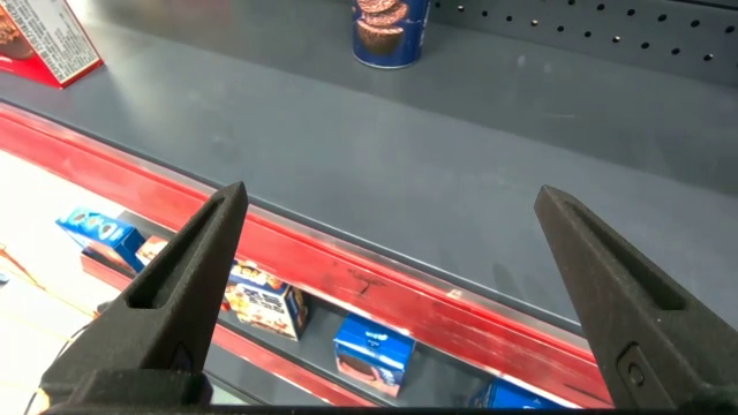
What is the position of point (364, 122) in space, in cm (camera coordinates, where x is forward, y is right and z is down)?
(30.2, -0.2, -6.8)

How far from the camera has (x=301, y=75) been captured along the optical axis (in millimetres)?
339

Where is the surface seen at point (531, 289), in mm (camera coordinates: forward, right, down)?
(213, 92, 47)

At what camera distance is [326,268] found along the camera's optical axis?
243 mm

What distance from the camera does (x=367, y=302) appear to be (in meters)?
0.24

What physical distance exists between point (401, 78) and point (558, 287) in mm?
220

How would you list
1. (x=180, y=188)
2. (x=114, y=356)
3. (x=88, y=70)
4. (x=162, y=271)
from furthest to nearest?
(x=88, y=70) → (x=180, y=188) → (x=162, y=271) → (x=114, y=356)

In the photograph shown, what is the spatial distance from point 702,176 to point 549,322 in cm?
18.4

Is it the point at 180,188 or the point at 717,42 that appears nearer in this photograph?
the point at 180,188

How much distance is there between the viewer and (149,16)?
39.9 centimetres

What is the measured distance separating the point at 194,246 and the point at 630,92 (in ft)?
1.26

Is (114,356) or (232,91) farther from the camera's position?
(232,91)

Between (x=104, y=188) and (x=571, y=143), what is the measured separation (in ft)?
1.19

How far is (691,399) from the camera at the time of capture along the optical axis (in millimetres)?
64

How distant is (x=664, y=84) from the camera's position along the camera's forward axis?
342mm

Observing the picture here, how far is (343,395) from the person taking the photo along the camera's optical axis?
51.3cm

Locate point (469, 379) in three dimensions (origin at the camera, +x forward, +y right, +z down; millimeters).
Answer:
(505, 137, 232)

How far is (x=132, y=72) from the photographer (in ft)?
1.10

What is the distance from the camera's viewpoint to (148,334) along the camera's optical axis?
0.07 metres

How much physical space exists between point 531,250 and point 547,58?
23.1 centimetres

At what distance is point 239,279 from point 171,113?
0.767 ft

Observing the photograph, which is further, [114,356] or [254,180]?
[254,180]

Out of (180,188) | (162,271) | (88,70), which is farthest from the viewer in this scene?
(88,70)
